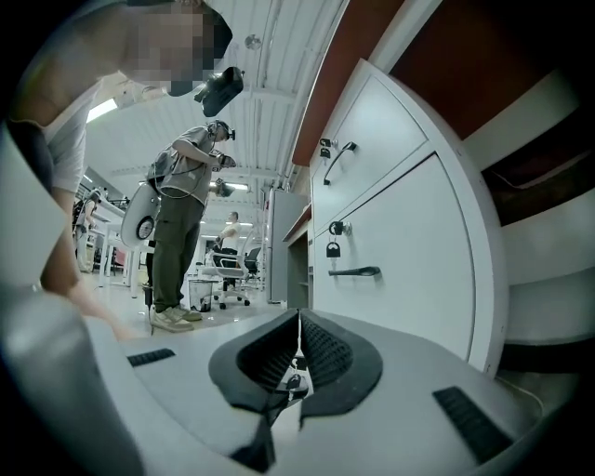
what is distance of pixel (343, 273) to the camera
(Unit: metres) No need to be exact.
0.19 m

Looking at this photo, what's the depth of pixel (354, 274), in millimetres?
162 mm

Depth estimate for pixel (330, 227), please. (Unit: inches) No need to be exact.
8 in

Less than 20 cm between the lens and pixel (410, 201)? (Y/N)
Y

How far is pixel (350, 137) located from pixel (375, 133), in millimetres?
70 mm

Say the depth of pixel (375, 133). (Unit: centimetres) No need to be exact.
14 cm

